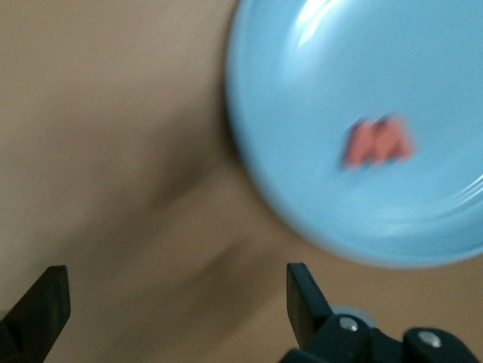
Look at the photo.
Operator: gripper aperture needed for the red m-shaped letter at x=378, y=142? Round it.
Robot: Around 2 centimeters.
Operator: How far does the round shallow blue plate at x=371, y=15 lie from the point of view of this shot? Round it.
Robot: Around 19 centimeters.
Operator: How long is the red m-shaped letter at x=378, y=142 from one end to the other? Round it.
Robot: Around 3 centimeters.
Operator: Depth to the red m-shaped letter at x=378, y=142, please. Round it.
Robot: Around 20 centimeters.
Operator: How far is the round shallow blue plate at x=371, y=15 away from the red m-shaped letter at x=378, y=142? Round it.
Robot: Around 7 centimeters.
